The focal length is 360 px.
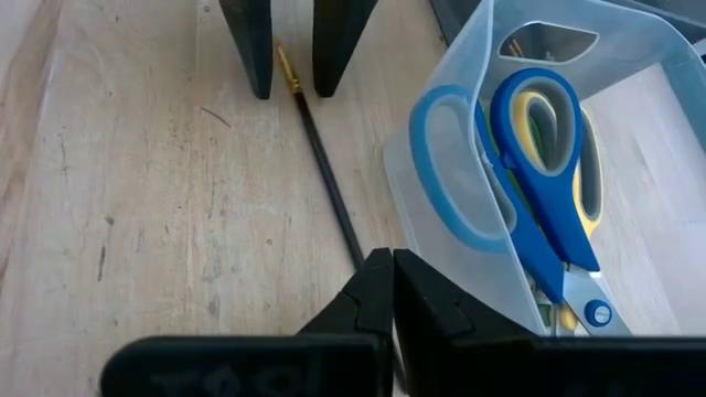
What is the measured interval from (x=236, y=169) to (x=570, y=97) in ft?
0.47

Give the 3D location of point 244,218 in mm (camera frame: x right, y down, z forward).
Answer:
(-41, 7, 132)

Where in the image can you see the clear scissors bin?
(519, 164)

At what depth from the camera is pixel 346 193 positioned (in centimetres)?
15.5

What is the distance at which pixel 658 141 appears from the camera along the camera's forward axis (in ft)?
1.00

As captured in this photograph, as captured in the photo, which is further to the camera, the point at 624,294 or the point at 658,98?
the point at 658,98

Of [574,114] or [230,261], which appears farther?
[574,114]

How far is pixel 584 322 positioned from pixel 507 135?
0.275 feet

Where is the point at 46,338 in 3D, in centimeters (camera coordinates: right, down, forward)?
(-8.5, 3.8, 9.7)

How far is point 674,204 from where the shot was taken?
275 mm

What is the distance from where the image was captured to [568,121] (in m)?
0.15

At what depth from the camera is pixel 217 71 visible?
0.15 meters

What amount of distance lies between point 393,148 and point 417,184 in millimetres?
24

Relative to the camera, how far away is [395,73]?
19.6cm

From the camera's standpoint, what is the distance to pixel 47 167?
4.41 inches

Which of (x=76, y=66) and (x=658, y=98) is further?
(x=658, y=98)

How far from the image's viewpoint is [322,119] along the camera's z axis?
0.16m
